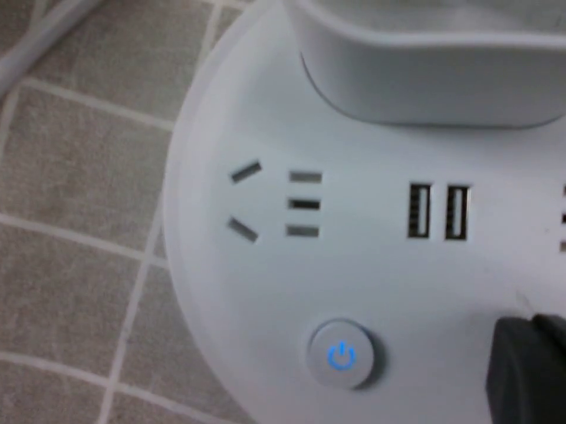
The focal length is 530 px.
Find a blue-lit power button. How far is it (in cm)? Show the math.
Position in the image: (340, 351)
Edges: (334, 387), (348, 321)
Size in the image = sqrt((348 - 334)^2 + (387 - 321)^2) = 67 px
Physical size: about 1.5 cm
Distance from the camera = focal length * physical size / size in the image = 530 * 1.5 / 67 = 11.9 cm
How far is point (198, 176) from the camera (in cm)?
12.7
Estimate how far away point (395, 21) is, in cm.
12.3
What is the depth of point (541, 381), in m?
0.09
